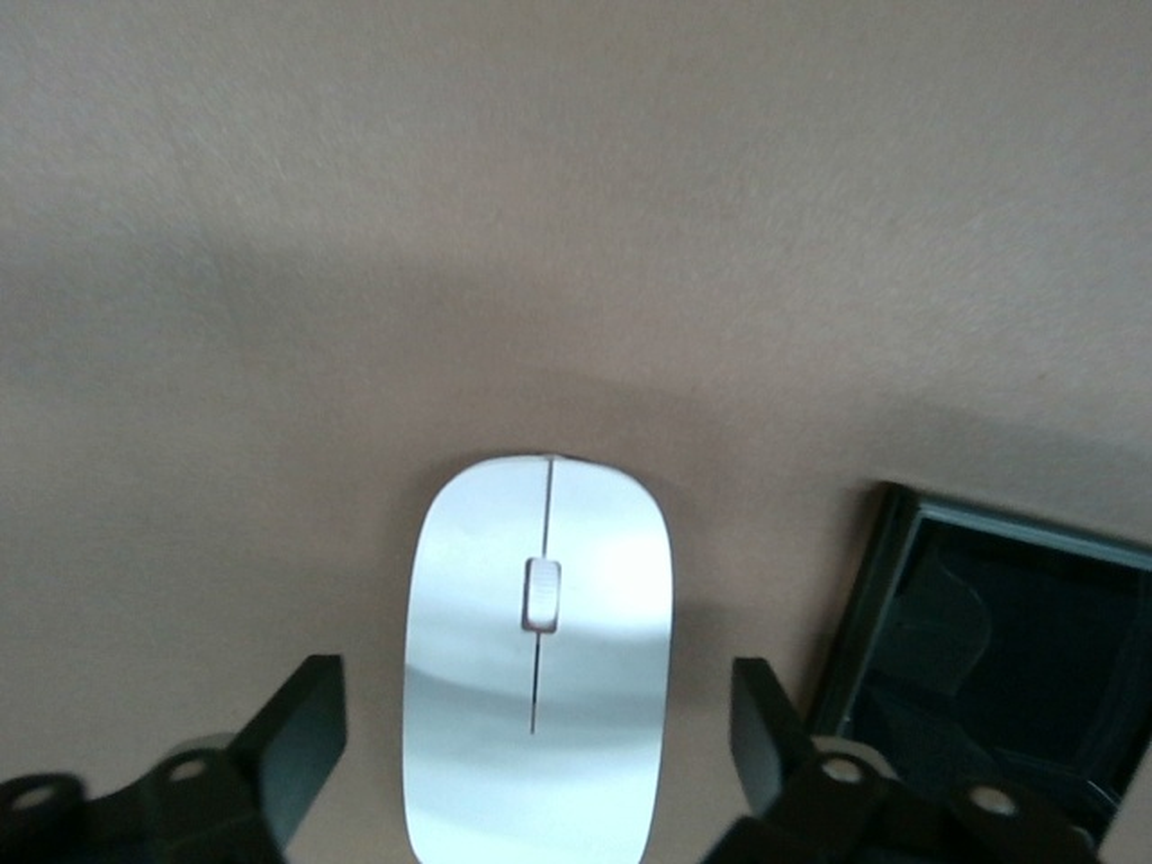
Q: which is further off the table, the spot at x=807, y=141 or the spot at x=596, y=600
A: the spot at x=596, y=600
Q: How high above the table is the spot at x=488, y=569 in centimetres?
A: 1.9 centimeters
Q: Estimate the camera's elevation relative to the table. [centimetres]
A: 15.4 centimeters
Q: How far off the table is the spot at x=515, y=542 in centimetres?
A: 1.8 centimeters
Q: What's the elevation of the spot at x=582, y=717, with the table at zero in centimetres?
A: 2.2 centimeters
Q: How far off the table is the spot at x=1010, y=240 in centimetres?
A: 0.0 centimeters
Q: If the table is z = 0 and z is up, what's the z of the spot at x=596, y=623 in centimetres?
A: 2.2 centimeters
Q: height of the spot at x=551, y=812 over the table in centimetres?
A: 2.2 centimeters
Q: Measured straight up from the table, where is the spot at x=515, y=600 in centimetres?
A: 2.1 centimeters
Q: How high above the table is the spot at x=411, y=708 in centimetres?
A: 2.0 centimeters
